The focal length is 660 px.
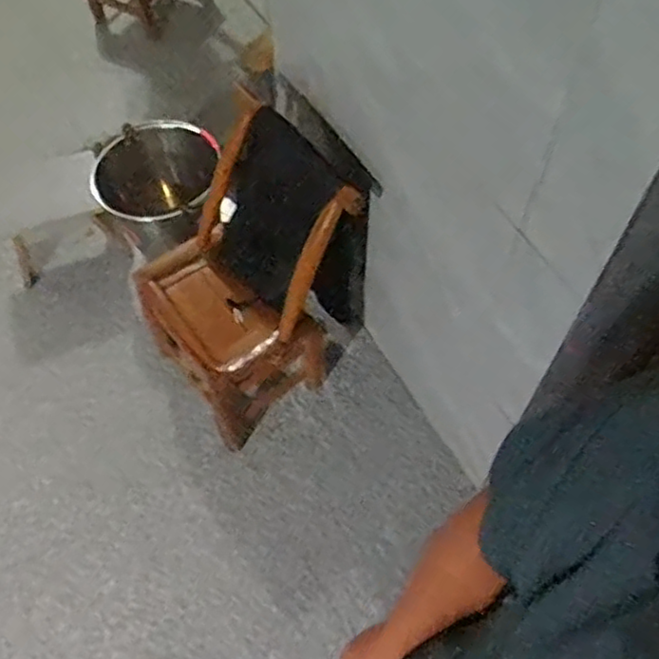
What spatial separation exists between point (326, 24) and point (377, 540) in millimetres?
1057

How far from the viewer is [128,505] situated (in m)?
1.550

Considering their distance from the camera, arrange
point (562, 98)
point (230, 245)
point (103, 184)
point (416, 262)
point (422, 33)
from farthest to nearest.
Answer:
point (103, 184) > point (230, 245) > point (416, 262) > point (422, 33) > point (562, 98)

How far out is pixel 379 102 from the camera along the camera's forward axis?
3.457ft

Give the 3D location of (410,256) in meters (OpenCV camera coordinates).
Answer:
(0.152, -0.136, 1.236)

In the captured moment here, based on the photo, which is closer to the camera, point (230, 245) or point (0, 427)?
point (230, 245)

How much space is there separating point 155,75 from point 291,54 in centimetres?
119.5

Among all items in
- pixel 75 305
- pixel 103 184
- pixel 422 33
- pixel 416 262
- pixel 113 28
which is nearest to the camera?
pixel 422 33

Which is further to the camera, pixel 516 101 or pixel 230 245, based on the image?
pixel 230 245

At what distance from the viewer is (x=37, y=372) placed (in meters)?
1.763

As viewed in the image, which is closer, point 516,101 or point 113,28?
point 516,101

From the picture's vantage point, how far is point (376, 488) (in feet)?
5.020

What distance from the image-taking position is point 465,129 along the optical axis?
0.881 meters

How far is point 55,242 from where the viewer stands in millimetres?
1828

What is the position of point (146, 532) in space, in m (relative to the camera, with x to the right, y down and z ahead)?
(-0.420, 0.466, 1.515)

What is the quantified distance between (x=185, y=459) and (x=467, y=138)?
3.446 ft

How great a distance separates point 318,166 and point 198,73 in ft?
4.196

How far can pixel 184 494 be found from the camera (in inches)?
61.18

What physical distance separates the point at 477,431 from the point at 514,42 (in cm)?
78.5

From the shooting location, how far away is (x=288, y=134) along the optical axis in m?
1.251

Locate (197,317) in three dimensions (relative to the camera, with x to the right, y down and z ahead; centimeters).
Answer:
(-29.0, -2.6, 145.3)

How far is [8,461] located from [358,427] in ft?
2.858

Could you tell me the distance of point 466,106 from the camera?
0.854m
